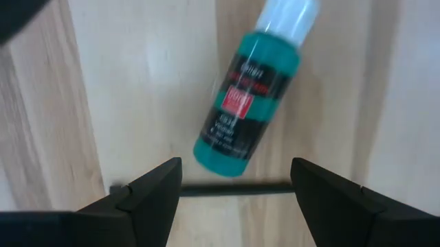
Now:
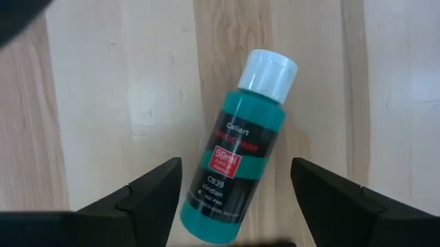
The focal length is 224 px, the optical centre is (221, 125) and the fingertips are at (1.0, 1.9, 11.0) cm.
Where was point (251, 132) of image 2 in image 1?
[265, 74]
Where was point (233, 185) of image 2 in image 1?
[243, 125]
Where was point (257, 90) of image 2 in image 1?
[274, 32]
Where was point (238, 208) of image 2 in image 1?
[247, 146]
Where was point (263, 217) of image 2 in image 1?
[269, 158]
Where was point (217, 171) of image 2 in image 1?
[229, 112]
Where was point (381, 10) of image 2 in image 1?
out of view
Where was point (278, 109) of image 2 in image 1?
[294, 53]
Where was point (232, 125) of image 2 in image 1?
[246, 67]
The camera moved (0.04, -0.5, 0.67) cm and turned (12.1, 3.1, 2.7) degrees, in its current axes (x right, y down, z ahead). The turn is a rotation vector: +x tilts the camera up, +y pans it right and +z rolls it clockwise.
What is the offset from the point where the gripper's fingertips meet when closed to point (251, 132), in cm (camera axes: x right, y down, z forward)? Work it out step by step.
Match in image 1: (265, 74)
Lens distortion: small
Corrected for the turn = (265, 74) rotated by (-12.1, -3.1, -2.7) degrees = (250, 121)
Shift in y = 121 − 132 = -11 px
Pixels from centre = 121 − 125 = -4 px
Depth = (focal length × move down − pixels from centre × move ahead) ÷ shift = (224 × (-0.5) − (-4) × 0.67) ÷ (-11) = (-112 − (-2.68)) ÷ (-11) = -109.32 ÷ (-11) = 9.9 cm
Right of the camera = (x − centre x) × depth ÷ focal length = (251 − 221) × 9.9 ÷ 224 = 1.3 cm
Down from the camera = (y − centre y) × depth ÷ focal length = (132 − 125) × 9.9 ÷ 224 = 0.3 cm
Offset = (right, down, depth) − fingertips = (1.3, 0.3, 9.9) − (1.0, 1.9, 11.0) = (0.3, -1.6, -1.1) cm
If I closed now, would that point be between the fingertips? no
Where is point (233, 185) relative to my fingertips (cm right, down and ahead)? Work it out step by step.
Match in image 1: (243, 125)
Lens distortion: small
Corrected for the turn = (243, 125) rotated by (-12.1, -3.1, -2.7) degrees = (232, 172)
Shift in y = 172 − 185 = -13 px
Pixels from centre = 172 − 125 = 47 px
Depth = (focal length × move down − pixels from centre × move ahead) ÷ shift = (224 × (-0.5) − 47 × 0.67) ÷ (-13) = (-112 − 31.49) ÷ (-13) = -143.49 ÷ (-13) = 11.0 cm
Right of the camera = (x − centre x) × depth ÷ focal length = (233 − 221) × 11.0 ÷ 224 = 0.6 cm
Down from the camera = (y − centre y) × depth ÷ focal length = (185 − 125) × 11.0 ÷ 224 = 2.9 cm
Offset = (right, down, depth) − fingertips = (0.6, 2.9, 11.0) − (1.0, 1.9, 11.0) = (-0.4, 1.0, 0.0) cm
If I closed now, would that point be between the fingertips? maybe
